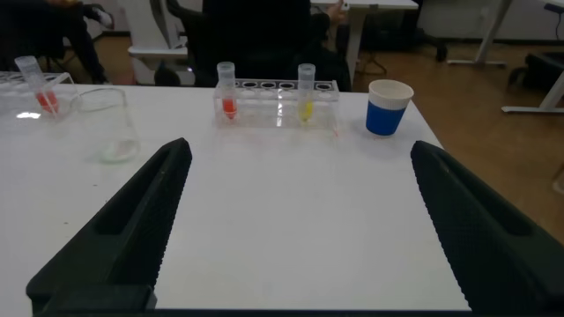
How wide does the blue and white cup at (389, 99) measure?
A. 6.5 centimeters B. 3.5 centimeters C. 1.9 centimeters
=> A
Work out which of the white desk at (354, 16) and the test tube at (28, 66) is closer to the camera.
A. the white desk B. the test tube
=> B
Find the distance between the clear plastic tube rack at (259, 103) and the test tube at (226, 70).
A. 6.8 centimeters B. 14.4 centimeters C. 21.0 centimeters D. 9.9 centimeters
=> D
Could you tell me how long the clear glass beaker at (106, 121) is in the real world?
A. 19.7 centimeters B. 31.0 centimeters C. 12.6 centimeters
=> C
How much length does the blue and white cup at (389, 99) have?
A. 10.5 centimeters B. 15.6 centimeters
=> A
